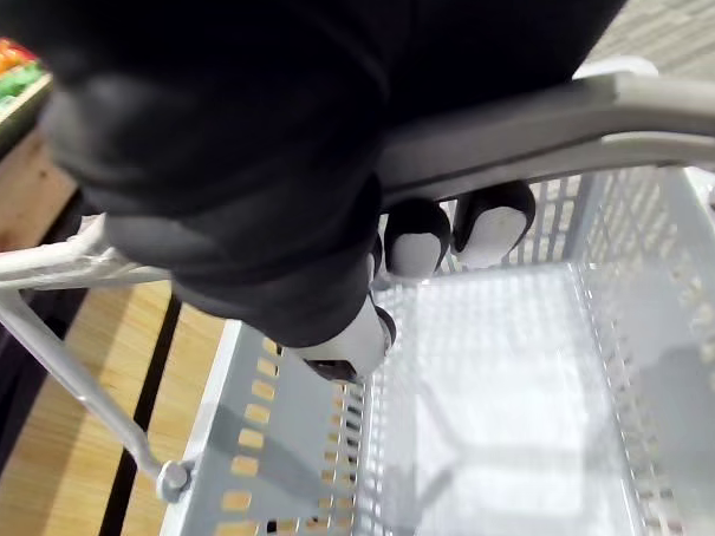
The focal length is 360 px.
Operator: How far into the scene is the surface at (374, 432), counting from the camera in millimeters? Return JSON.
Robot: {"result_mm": 325}
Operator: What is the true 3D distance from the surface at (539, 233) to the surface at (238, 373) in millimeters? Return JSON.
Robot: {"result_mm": 282}
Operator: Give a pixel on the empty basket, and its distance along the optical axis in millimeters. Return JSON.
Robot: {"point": [284, 438], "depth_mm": 239}
